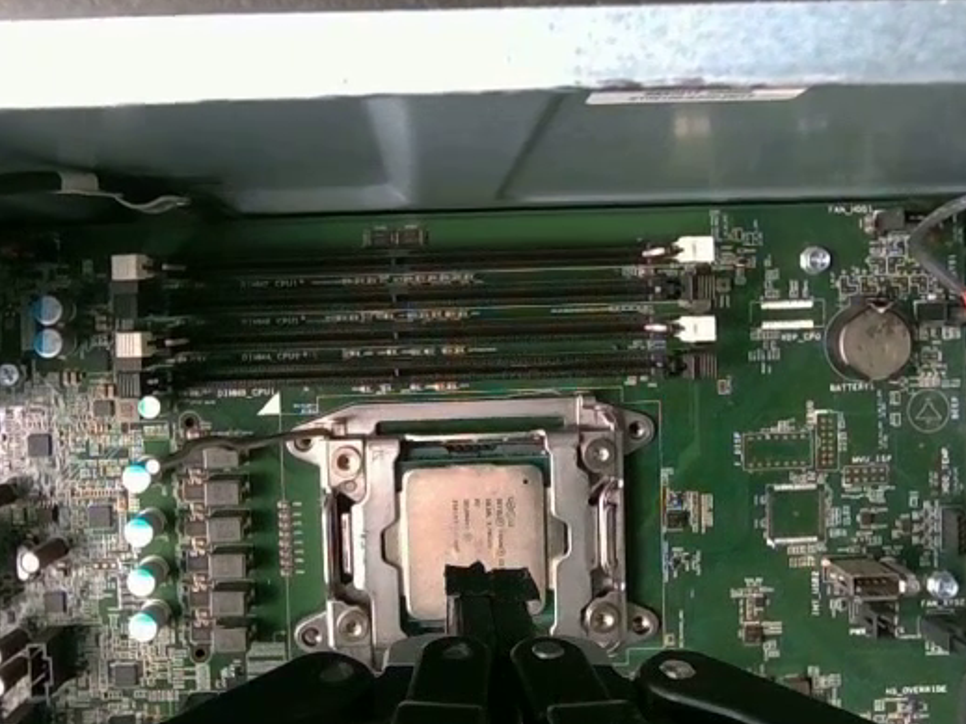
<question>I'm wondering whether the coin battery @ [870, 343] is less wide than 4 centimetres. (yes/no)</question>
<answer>Yes.</answer>
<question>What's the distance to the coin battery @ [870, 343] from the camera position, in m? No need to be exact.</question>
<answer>About 0.20 metres.</answer>
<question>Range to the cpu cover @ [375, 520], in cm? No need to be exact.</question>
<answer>About 20 centimetres.</answer>
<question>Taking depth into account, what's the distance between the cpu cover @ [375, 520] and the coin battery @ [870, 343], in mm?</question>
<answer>About 145 millimetres.</answer>
